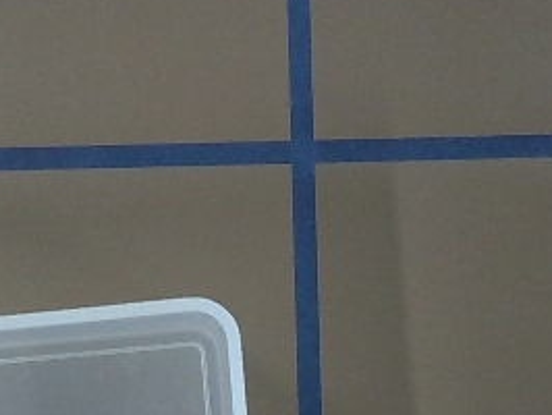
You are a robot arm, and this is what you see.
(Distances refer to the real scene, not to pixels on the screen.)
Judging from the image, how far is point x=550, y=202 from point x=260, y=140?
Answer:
5.0 inches
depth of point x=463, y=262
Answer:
16.3 inches
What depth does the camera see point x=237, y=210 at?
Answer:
16.3 inches
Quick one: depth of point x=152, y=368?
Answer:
15.9 inches
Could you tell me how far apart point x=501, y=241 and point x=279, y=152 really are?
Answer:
4.0 inches
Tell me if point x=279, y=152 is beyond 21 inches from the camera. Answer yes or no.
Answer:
no
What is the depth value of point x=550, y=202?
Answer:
16.5 inches
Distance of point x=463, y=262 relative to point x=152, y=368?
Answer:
5.5 inches
